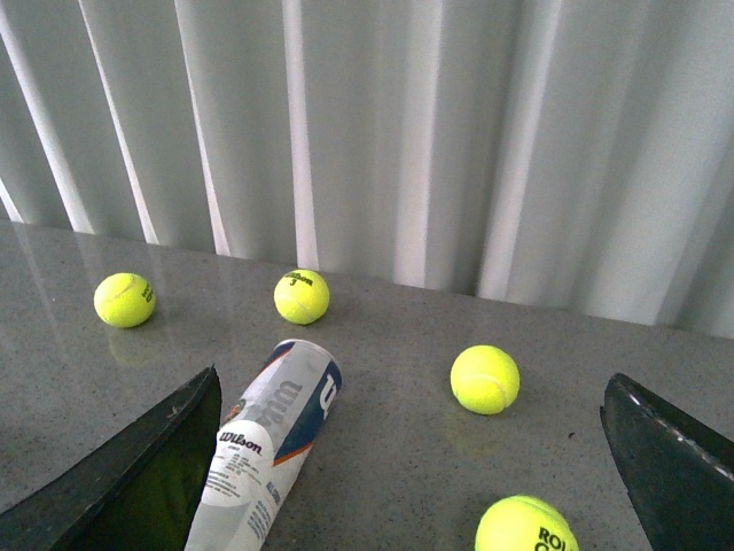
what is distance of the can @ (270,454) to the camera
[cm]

33.7

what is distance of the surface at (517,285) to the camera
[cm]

63.4

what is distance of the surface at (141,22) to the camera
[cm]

58.0

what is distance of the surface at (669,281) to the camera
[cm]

58.0

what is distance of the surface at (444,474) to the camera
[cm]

40.3

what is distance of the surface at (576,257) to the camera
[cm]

61.8

